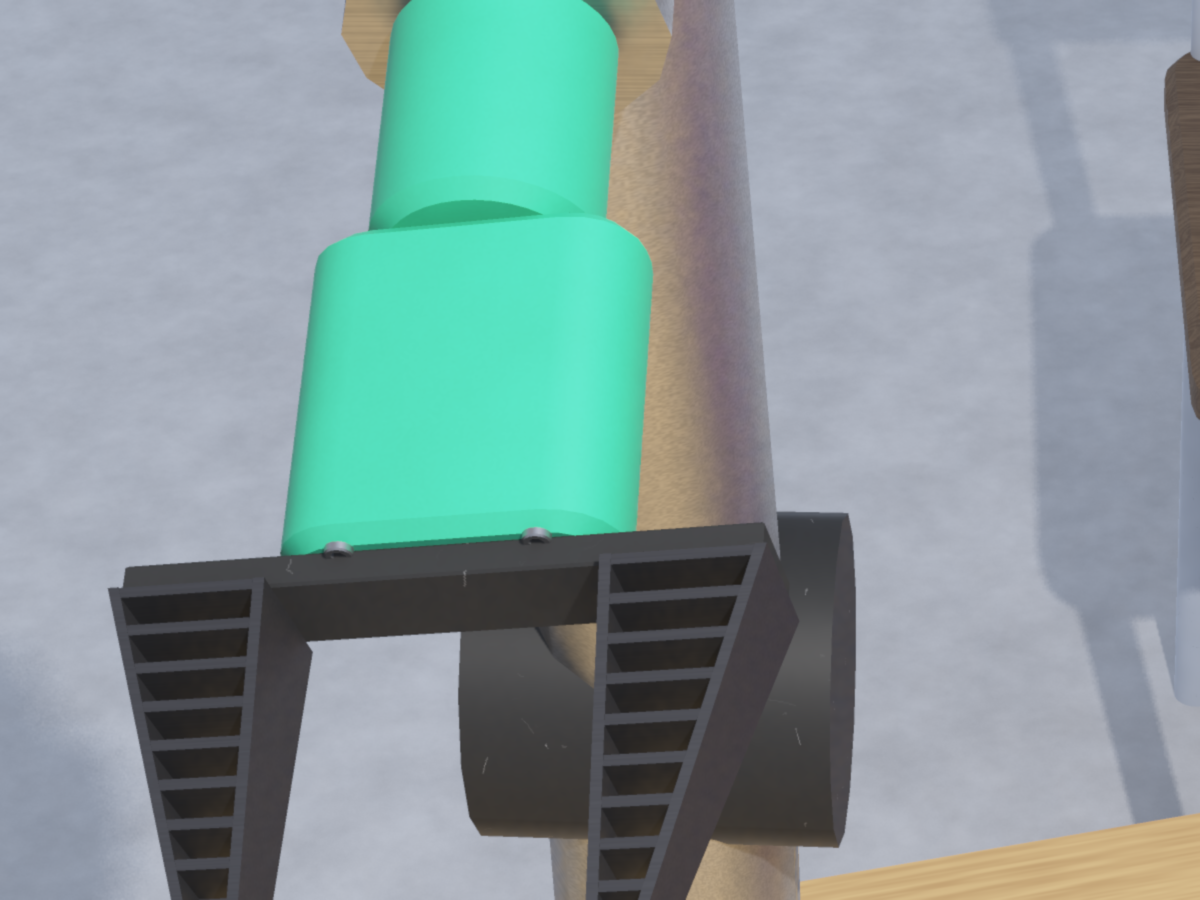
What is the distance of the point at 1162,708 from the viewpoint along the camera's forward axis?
2435 millimetres

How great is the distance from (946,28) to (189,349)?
799 millimetres

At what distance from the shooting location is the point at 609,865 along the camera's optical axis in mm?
591

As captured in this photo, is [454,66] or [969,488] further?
[969,488]

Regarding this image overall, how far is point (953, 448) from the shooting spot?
2.721 meters

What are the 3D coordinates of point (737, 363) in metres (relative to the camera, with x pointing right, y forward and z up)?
(0.029, 0.793, 0.018)

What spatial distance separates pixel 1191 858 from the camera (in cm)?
112.2

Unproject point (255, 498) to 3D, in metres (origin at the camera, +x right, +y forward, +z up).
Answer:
(-0.249, 2.719, -0.035)

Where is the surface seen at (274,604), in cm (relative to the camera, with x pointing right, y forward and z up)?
(-5.4, 62.6, -2.6)

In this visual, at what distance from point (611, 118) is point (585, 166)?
19 mm

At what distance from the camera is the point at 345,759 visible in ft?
8.007

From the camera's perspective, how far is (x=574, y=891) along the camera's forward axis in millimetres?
905

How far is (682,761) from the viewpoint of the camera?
589mm

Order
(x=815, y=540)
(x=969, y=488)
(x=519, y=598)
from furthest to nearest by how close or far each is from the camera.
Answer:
(x=969, y=488)
(x=815, y=540)
(x=519, y=598)

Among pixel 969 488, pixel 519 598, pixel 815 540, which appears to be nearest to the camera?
pixel 519 598

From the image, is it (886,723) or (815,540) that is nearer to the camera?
(815,540)

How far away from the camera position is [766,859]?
0.896m

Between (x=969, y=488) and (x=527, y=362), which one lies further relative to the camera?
(x=969, y=488)

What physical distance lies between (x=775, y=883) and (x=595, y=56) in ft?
0.966

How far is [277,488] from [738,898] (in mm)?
1854

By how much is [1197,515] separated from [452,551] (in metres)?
1.785

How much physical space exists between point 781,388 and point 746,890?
1919 millimetres

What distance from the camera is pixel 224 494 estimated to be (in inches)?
107.32
